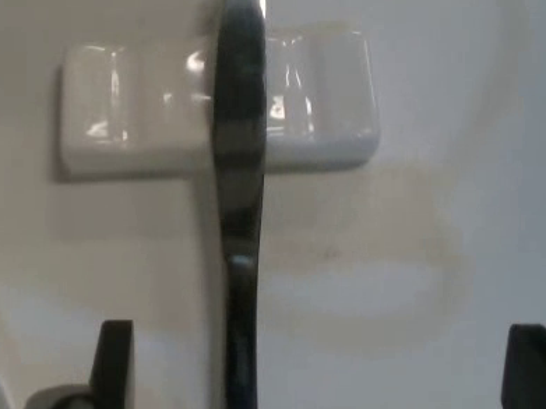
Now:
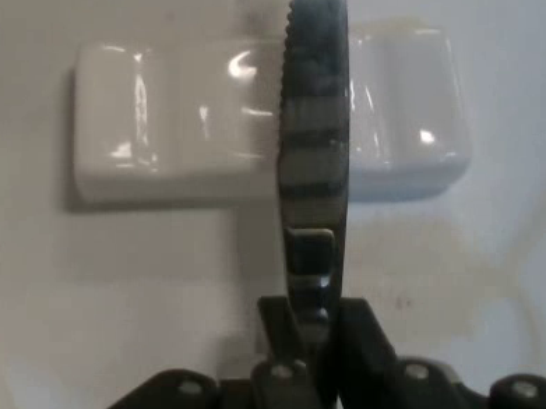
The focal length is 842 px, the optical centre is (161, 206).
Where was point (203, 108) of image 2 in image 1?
[166, 95]
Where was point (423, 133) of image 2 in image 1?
[342, 114]
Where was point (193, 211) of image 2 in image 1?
[160, 180]
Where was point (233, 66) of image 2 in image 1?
[191, 60]
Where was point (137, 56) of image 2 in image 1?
[113, 53]
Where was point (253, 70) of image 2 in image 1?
[206, 64]
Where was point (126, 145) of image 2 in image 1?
[103, 126]
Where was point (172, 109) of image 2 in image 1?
[140, 96]
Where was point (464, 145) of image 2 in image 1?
[375, 124]
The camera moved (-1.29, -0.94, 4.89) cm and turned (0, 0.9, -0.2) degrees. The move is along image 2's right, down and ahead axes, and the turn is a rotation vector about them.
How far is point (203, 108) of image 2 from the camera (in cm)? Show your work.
In image 1: (166, 95)
Lens distortion: small
Without the rotation = (166, 95) rotated by (0, -0.9, 0.2) degrees = (153, 95)
Disparity in x = 153 − 203 = -50 px
Pixels from centre = 153 − 161 = -8 px
Depth = (focal length × move right − pixels from centre × move ahead) / disparity = (842 × (-1.29) − (-8) × 4.89) / (-50) = (-1086.18 − (-39.12)) / (-50) = -1047.06 / (-50) = 20.9 cm
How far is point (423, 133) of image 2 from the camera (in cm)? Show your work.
In image 1: (342, 114)
Lens distortion: small
Without the rotation = (342, 114) rotated by (0, -0.9, 0.2) degrees = (329, 115)
Disparity in x = 329 − 423 = -94 px
Pixels from centre = 329 − 161 = 168 px
Depth = (focal length × move right − pixels from centre × move ahead) / disparity = (842 × (-1.29) − 168 × 4.89) / (-94) = (-1086.18 − 821.52) / (-94) = -1907.7 / (-94) = 20.3 cm
